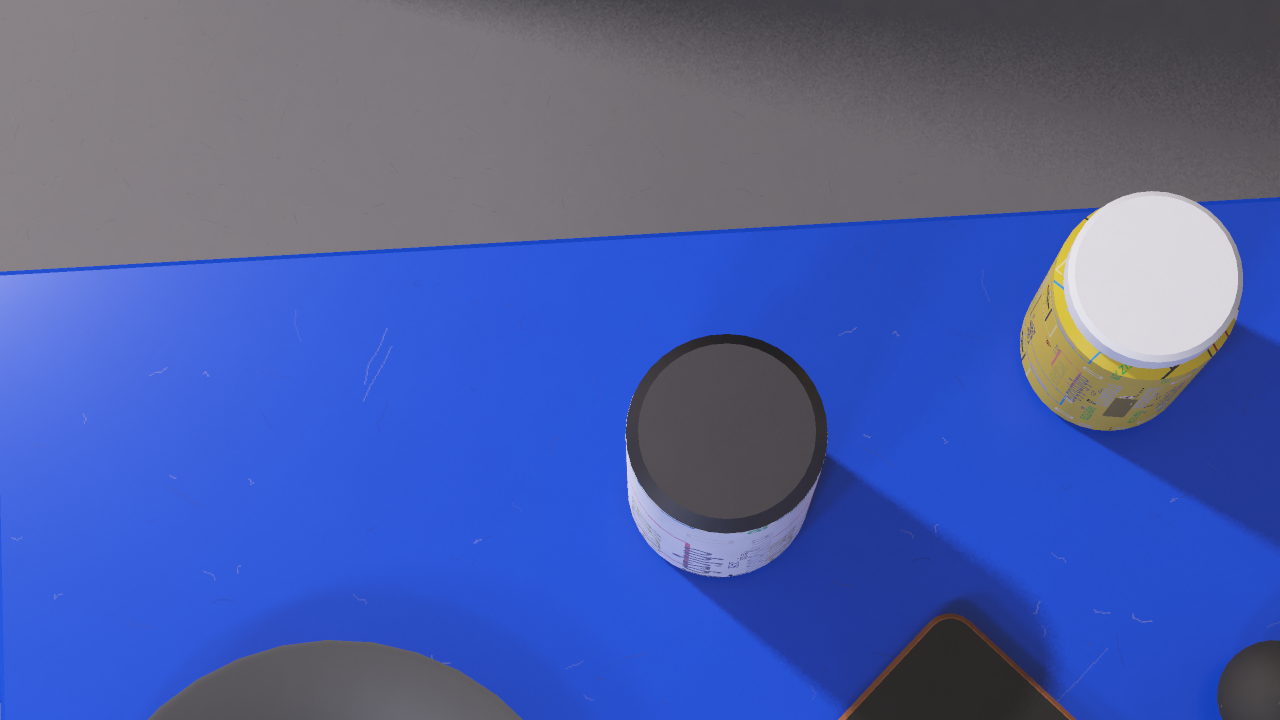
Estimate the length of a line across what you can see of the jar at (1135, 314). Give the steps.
Real span ≈ 6.1 cm
Edge pixels: (1061, 248), (1198, 371)
Apparent span = √((1198 − 1061)² + (371 − 248)²) = 184 px
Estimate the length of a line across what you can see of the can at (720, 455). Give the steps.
Real span ≈ 6.4 cm
Edge pixels: (626, 455), (824, 455)
Apparent span = 824 − 626 = 198 px
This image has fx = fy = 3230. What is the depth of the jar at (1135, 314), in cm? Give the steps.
Distance from the camera = focal length × real span ÷ apparent span = 3230 × 6.1 ÷ 184 = 107.1 cm
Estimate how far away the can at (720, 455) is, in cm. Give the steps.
Distance from the camera = focal length × real span ÷ apparent span = 3230 × 6.4 ÷ 198 = 104.4 cm
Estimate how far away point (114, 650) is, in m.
1.16
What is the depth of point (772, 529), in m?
1.07
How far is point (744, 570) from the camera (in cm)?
115.0
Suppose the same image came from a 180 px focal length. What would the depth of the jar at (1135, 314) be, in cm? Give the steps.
Distance from the camera = focal length × real span ÷ apparent span = 180 × 6.1 ÷ 184 = 6.0 cm
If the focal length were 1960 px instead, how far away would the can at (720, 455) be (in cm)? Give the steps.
Distance from the camera = focal length × real span ÷ apparent span = 1960 × 6.4 ÷ 198 = 63.4 cm
